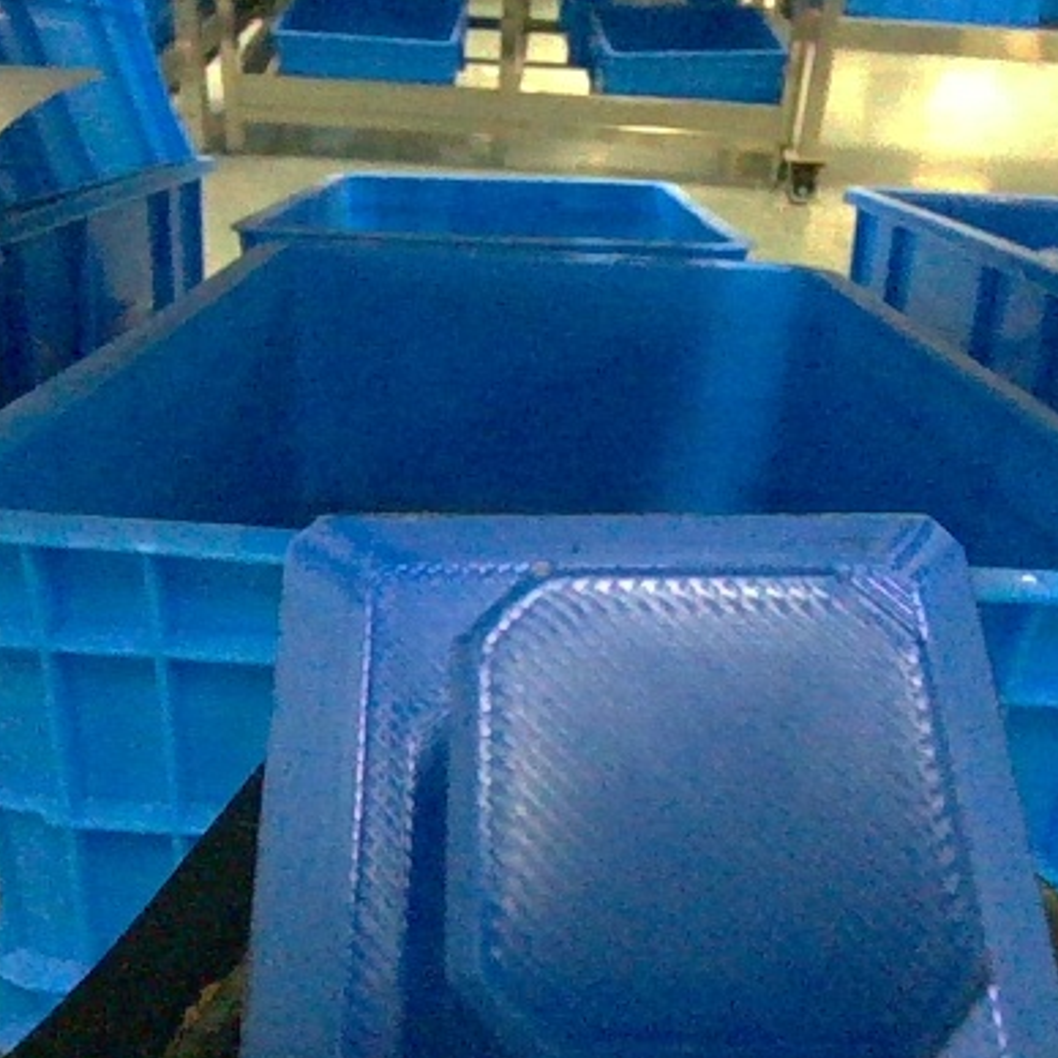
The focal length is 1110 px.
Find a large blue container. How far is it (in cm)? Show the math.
Position in the image: (625, 822)
Edge pixels: (260, 828), (1018, 828)
Span in the image = 1018 - 260 = 758 px
True span ≈ 4.3 cm
Distance = focal length × true span / span in the image = 1110 × 4.3 / 758 = 6.3 cm
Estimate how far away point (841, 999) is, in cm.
6.1
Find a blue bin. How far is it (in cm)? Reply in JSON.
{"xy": [612, 216], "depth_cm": 102.5}
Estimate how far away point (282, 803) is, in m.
0.06
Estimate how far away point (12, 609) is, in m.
0.24
